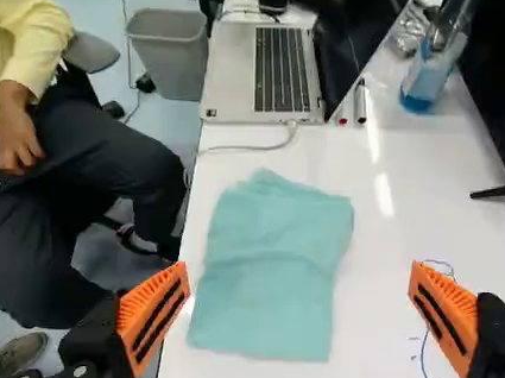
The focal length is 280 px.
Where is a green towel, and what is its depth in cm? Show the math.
Location: (278, 231)
Endpoints: (256, 356), (289, 181)
Size in pixels = sqrt((289 - 256)^2 + (356 - 181)^2) = 178 px
Real size: about 23.8 cm
Depth = focal length * real size / size in pixels = 280 * 23.8 / 178 = 37.4 cm
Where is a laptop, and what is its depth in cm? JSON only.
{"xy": [276, 73], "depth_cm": 57.1}
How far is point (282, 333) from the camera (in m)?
0.33
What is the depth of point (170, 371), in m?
0.31
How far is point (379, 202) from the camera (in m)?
0.44
